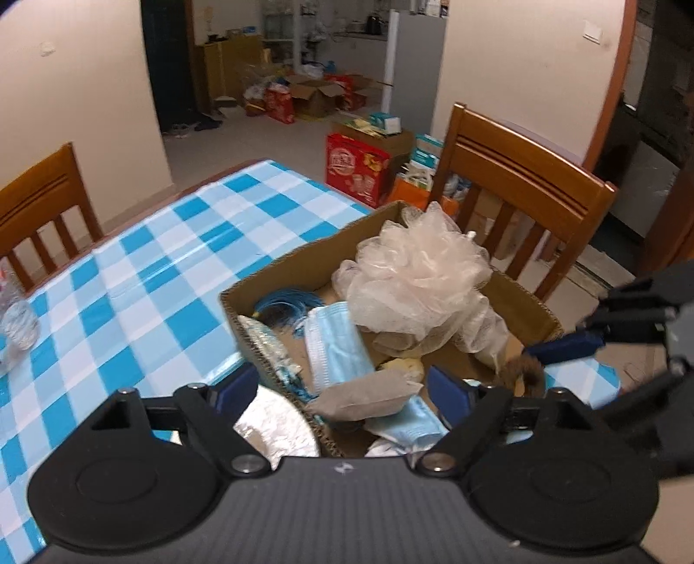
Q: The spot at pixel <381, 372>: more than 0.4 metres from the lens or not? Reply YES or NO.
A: NO
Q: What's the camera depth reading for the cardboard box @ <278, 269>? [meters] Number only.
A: 0.313
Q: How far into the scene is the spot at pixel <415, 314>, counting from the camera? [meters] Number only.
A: 0.256
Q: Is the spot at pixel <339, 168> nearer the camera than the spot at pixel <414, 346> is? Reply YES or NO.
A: NO
